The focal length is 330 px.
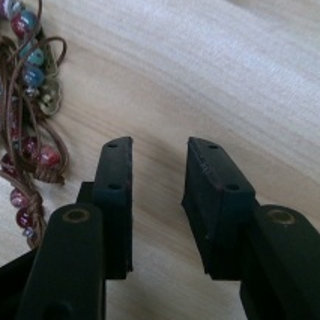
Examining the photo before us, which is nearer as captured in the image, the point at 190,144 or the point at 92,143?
the point at 190,144

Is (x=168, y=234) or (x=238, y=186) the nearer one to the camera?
(x=238, y=186)

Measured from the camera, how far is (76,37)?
119 millimetres

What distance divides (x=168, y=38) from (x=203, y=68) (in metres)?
0.017

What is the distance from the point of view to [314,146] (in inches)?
4.76

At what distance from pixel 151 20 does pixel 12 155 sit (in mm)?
70

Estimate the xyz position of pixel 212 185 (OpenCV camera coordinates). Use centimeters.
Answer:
(1.2, 0.6, 7.6)

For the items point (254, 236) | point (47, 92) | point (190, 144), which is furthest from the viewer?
point (47, 92)

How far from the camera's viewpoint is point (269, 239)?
0.215 ft

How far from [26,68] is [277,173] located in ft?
0.316

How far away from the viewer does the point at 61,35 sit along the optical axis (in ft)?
0.390

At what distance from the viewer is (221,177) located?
7.7 centimetres

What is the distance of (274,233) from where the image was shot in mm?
68

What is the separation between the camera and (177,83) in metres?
0.120

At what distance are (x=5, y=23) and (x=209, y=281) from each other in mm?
121

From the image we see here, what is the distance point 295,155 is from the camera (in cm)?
12.1

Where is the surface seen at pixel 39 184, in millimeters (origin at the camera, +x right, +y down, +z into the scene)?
(-45, 9, 118)

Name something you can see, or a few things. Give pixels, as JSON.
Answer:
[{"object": "beaded necklace", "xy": [4, 86]}]
